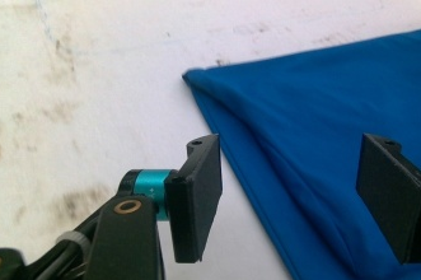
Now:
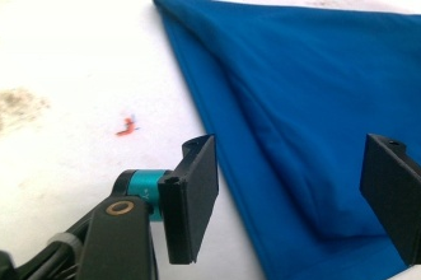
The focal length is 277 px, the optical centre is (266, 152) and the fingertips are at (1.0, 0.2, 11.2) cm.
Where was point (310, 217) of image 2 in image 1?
[346, 262]
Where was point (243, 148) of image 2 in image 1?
[280, 205]
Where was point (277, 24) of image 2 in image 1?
[288, 73]
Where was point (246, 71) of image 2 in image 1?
[268, 130]
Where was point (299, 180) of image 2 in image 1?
[332, 230]
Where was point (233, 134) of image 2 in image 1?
[269, 193]
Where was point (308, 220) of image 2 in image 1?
[345, 266]
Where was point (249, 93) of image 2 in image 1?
[276, 152]
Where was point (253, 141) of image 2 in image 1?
[288, 198]
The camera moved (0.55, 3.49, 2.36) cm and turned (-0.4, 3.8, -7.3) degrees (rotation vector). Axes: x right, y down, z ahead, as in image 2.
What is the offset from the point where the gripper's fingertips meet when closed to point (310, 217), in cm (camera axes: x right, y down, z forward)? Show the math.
Same point in image 1: (346, 262)
Lens distortion: small
Corrected for the turn = (346, 262) rotated by (0.4, -3.8, 7.3) degrees = (312, 266)
Disparity in y = 266 - 217 = 49 px
Pixels from centre = 266 - 152 = 114 px
Depth = (focal length * move down - pixels from centre * move ahead) / disparity = (277 * 3.49 - 114 * 2.36) / 49 = (966.73 - 269.04) / 49 = 697.69 / 49 = 14.2 cm
Right of the camera = (x - centre x) * depth / focal length = (310 - 266) * 14.2 / 277 = 2.3 cm
Down from the camera = (y - centre y) * depth / focal length = (217 - 152) * 14.2 / 277 = 3.3 cm
Offset = (right, down, depth) - fingertips = (2.3, 3.3, 14.2) - (1.0, 0.2, 11.2) = (1.3, 3.1, 3.0) cm
Between the fingers? no
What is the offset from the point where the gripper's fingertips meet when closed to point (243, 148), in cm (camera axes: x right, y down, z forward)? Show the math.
Same point in image 1: (280, 205)
Lens distortion: small
Corrected for the turn = (280, 205) rotated by (0.4, -3.8, 7.3) degrees = (255, 203)
Disparity in y = 203 - 148 = 55 px
Pixels from centre = 203 - 152 = 51 px
Depth = (focal length * move down - pixels from centre * move ahead) / disparity = (277 * 3.49 - 51 * 2.36) / 55 = (966.73 - 120.36) / 55 = 846.37 / 55 = 15.4 cm
Right of the camera = (x - centre x) * depth / focal length = (243 - 266) * 15.4 / 277 = -1.3 cm
Down from the camera = (y - centre y) * depth / focal length = (148 - 152) * 15.4 / 277 = -0.2 cm
Offset = (right, down, depth) - fingertips = (-1.3, -0.2, 15.4) - (1.0, 0.2, 11.2) = (-2.3, -0.4, 4.2) cm
Between the fingers? no
